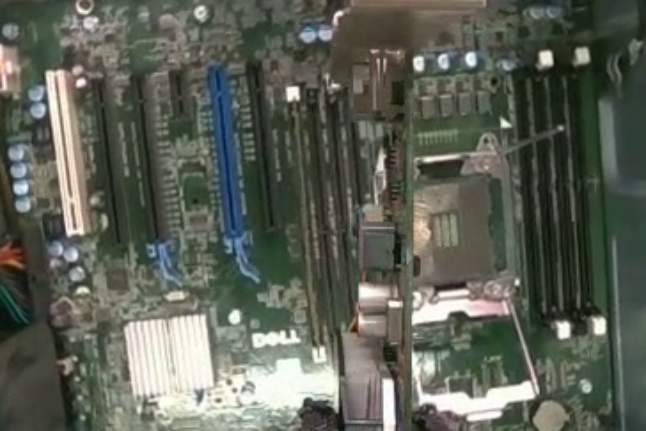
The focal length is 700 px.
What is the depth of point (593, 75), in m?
0.383
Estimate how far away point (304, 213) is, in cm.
38.1
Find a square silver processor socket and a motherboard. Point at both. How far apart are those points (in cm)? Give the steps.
Square silver processor socket: pixel (458, 224), depth ≈ 38.8 cm
Motherboard: pixel (173, 369), depth ≈ 38.1 cm
Difference across the image ≈ 17.6 cm
Depth difference = 38.8 − 38.1 = 0.7 cm
Distance = √(difference across the image² + depth difference²) = √(17.6² + 0.7²) = 17.6 cm
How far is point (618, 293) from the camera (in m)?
0.388
